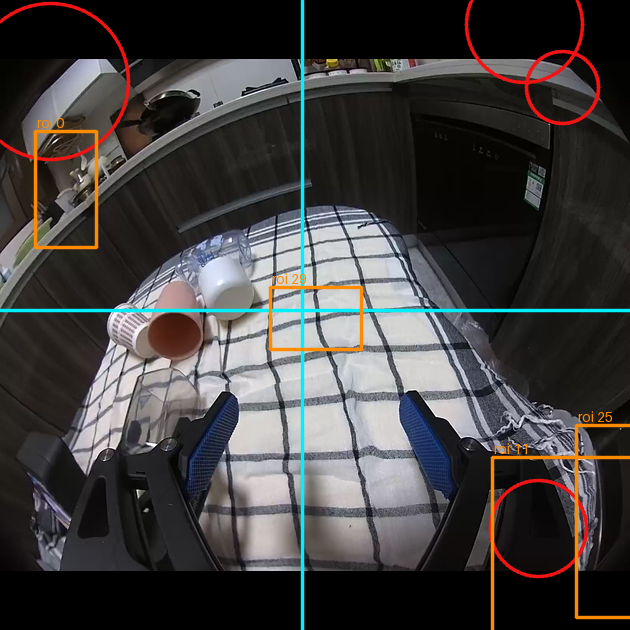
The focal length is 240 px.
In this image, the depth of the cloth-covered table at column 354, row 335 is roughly 9.7 in.
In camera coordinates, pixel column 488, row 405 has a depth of 6.4 in.
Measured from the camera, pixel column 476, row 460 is 2.4 in away.
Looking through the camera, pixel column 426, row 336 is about 8.9 in away.
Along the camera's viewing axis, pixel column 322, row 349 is 9.6 in out.
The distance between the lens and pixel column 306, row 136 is 25.0 in.
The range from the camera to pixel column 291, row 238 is 15.7 in.
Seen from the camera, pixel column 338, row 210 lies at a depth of 17.1 in.
